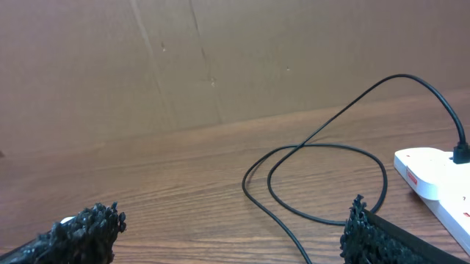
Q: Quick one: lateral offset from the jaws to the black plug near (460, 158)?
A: 244 mm right
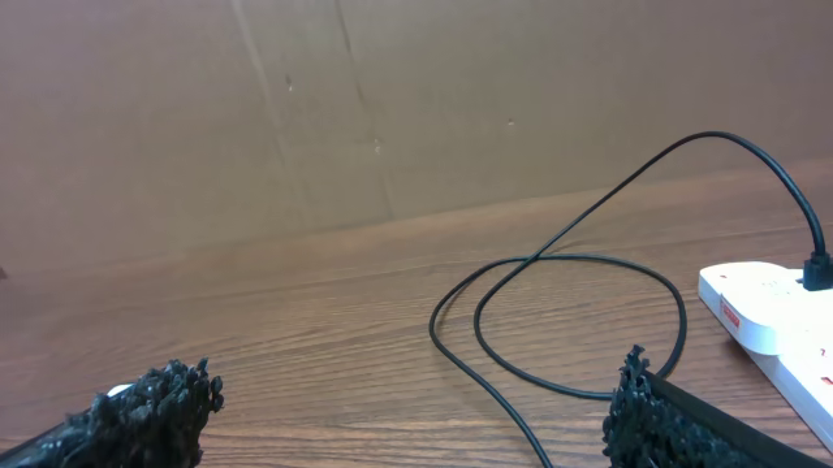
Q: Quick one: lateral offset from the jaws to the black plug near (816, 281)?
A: 245 mm right
